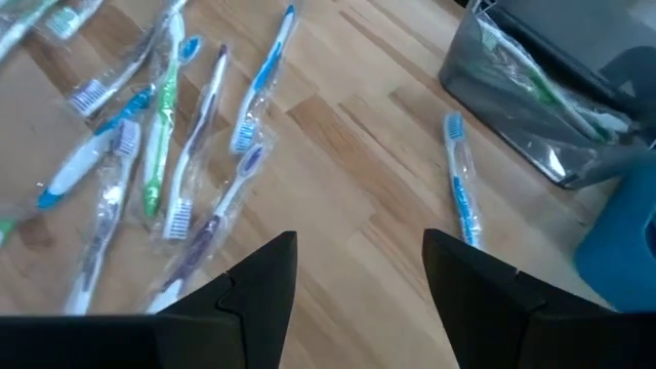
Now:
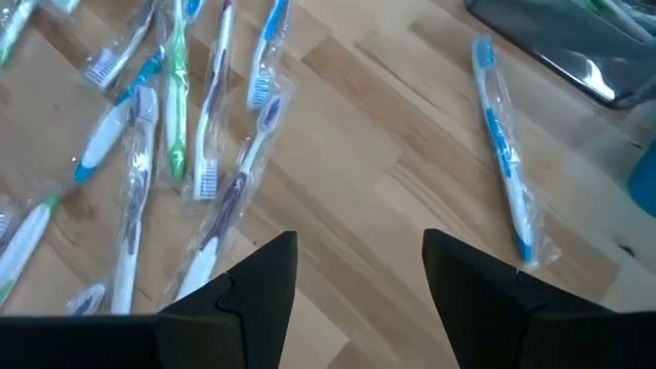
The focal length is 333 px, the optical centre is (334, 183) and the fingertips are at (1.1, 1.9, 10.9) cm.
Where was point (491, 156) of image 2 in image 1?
[456, 222]
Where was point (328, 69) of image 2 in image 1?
[312, 124]
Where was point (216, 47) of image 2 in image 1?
[207, 91]
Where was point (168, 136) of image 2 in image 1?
[145, 172]
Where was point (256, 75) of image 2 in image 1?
[242, 122]
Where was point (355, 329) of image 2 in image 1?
out of view
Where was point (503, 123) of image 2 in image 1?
[468, 192]
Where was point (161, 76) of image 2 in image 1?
[147, 112]
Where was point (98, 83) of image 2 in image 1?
[82, 111]
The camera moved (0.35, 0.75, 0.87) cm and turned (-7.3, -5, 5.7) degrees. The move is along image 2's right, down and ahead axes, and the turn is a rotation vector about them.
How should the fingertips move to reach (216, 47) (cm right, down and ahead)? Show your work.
Match in image 1: (207, 91)
Lens distortion: small, but the parallax is too slight for a reliable depth
Depth ≈ 27.0 cm
Right of the camera = (x − centre x) × depth / focal length = (216 − 334) × 27.0 / 333 = -9.6 cm
Down from the camera = (y − centre y) × depth / focal length = (47 − 183) × 27.0 / 333 = -11.0 cm
Offset = (right, down, depth) − fingertips = (-9.6, -11.0, 27.0) − (1.1, 1.9, 10.9) = (-10.7, -12.9, 16.1) cm
Between the fingers? no
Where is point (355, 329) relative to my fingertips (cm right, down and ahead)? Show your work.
Match in image 1: out of view, so can't triangulate
Depth ≈ 20.8 cm
Right of the camera = (x − centre x) × depth / focal length = (355 − 334) × 20.8 / 333 = 1.3 cm
Down from the camera = (y − centre y) × depth / focal length = (329 − 183) × 20.8 / 333 = 9.1 cm
Offset = (right, down, depth) − fingertips = (1.3, 9.1, 20.8) − (1.1, 1.9, 10.9) = (0.2, 7.2, 9.9) cm
Between the fingers? no
